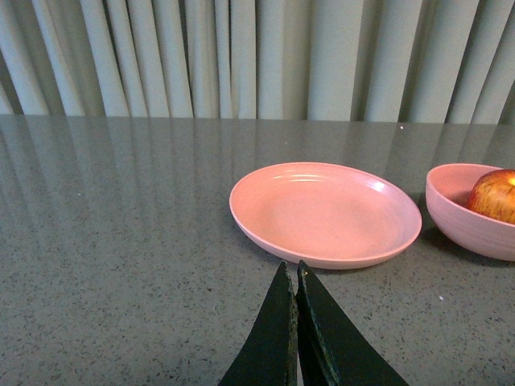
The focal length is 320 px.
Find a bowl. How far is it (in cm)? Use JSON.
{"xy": [466, 230], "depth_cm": 26.8}
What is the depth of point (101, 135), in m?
0.59
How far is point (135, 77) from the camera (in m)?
0.66
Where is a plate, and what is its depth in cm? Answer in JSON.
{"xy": [322, 213], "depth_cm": 34.9}
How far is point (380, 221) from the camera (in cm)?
33.3
